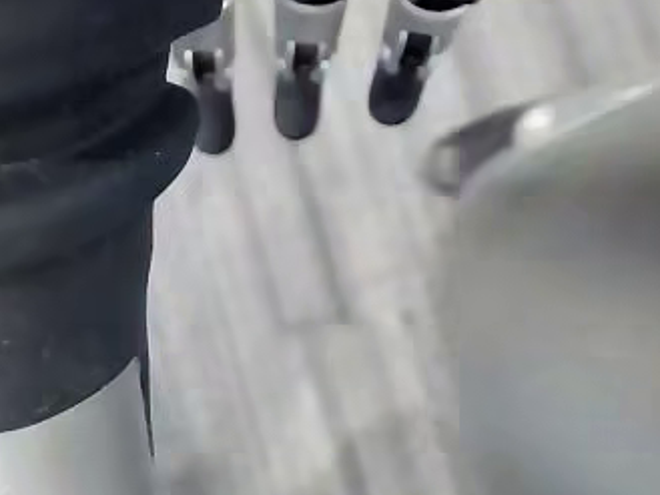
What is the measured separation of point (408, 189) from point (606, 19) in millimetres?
250

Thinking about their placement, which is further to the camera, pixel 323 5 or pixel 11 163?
pixel 323 5

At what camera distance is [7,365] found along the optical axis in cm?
7.3

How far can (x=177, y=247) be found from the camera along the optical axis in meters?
0.745

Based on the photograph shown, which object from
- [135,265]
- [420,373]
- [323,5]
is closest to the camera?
[135,265]

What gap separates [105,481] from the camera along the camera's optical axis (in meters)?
0.090

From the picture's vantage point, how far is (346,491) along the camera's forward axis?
69.6 cm

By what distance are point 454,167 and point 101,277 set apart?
0.575m

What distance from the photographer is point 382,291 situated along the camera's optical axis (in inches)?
26.09

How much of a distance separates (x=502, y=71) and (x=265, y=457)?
19.79 inches

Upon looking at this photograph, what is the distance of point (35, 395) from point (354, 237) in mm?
594

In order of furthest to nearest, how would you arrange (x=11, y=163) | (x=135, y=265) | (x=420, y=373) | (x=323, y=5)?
(x=420, y=373), (x=323, y=5), (x=135, y=265), (x=11, y=163)

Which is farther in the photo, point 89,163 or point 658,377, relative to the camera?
point 658,377

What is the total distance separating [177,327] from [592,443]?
2.037ft

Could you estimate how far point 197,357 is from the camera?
2.451 feet

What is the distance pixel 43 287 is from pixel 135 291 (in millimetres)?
17

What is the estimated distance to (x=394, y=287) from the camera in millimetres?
658

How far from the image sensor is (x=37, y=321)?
7.1cm

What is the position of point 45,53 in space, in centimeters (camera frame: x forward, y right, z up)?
(4.9, -2.4, 1.6)

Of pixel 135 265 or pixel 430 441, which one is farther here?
pixel 430 441

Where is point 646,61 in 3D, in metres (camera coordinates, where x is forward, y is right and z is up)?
(0.560, 0.294, 0.174)

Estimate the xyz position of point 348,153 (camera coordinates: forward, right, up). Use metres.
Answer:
(0.662, 0.019, 0.104)

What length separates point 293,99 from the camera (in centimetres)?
20.3
